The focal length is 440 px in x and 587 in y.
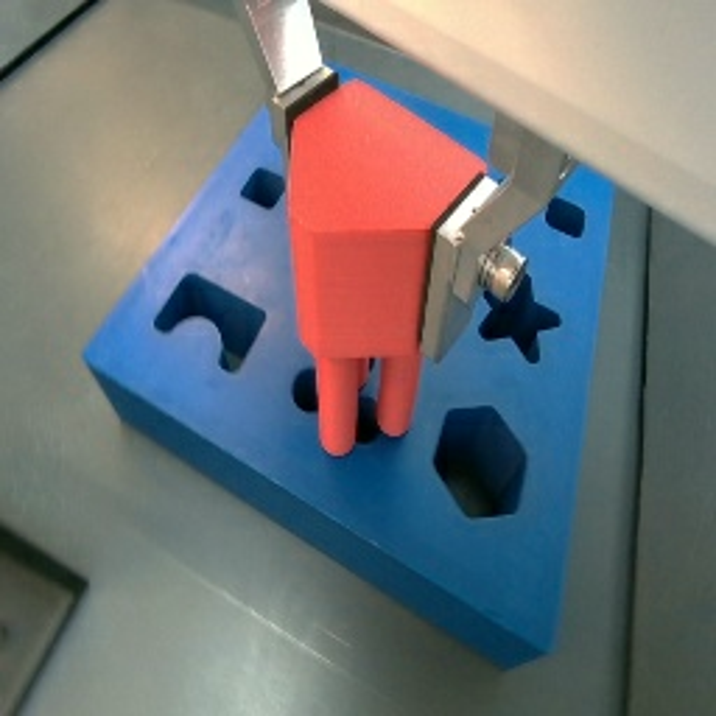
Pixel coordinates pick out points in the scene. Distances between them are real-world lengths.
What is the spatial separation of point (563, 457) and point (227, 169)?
222 mm

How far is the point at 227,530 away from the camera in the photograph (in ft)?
0.743

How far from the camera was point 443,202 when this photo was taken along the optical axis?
114mm

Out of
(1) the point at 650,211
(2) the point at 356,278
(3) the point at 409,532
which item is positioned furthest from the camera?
(1) the point at 650,211

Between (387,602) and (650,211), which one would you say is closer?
(387,602)

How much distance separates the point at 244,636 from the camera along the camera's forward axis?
0.676 feet

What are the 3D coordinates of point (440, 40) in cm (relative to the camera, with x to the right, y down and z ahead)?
(1.6, -4.2, 7.6)

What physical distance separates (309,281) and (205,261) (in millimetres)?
134

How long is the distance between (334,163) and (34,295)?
0.259 meters

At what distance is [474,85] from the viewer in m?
0.076

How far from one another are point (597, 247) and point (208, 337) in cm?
22.2

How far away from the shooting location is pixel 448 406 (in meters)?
0.205

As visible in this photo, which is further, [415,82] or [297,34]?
[415,82]

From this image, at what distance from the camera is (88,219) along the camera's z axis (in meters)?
0.313

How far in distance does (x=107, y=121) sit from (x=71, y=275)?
0.127 meters

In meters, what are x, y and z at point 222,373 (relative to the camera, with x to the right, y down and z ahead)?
(-0.061, 0.006, 0.207)

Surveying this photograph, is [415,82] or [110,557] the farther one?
[415,82]

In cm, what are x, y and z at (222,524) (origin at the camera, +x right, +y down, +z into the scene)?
(-6.7, 6.5, 22.7)

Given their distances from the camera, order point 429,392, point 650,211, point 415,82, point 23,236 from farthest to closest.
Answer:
point 415,82
point 650,211
point 23,236
point 429,392

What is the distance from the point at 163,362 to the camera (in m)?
0.208

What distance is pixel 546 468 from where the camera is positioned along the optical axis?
195mm

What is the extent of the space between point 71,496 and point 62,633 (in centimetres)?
5.1

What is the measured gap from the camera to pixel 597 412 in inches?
10.43
